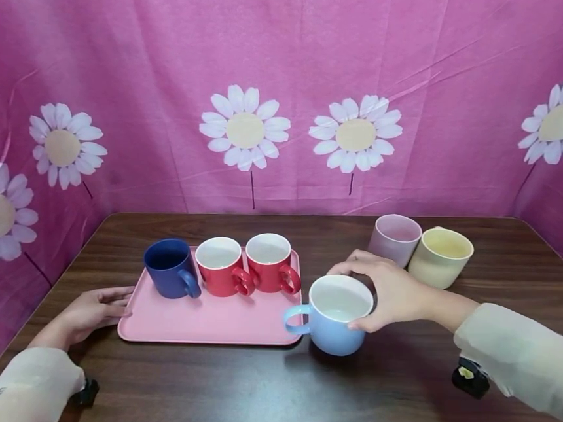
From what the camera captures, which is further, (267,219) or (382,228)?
(267,219)

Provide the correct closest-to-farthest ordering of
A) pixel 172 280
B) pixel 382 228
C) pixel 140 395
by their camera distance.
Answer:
pixel 140 395 → pixel 172 280 → pixel 382 228

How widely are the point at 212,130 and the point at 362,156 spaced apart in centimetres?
32.8

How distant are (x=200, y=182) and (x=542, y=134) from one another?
0.717 m

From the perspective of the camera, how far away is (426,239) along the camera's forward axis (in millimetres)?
548

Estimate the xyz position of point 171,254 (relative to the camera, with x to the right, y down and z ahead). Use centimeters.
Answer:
(-19.0, 8.3, 51.0)

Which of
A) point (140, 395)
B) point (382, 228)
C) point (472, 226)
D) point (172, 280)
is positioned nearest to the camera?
point (140, 395)

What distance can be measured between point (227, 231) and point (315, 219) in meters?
0.217

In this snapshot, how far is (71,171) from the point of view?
0.604 m

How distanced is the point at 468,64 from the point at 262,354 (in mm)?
646

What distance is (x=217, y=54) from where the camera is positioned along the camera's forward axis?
520 mm

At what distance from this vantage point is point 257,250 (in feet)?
1.704

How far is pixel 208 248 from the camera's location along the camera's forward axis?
1.688 feet

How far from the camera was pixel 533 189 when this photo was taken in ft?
2.320

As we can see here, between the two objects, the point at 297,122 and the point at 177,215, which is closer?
the point at 297,122

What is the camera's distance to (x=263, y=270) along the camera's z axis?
1.725 feet

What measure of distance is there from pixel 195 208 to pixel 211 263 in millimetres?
269

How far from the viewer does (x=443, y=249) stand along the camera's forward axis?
53.6cm

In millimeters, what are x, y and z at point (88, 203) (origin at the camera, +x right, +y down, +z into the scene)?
(-446, -20, 672)

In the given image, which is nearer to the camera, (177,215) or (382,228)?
(382,228)

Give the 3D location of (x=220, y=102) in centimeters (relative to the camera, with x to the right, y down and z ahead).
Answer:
(-11.9, -23.2, 57.0)

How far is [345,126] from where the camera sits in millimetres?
623

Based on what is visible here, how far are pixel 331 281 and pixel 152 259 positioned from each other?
29.9 cm
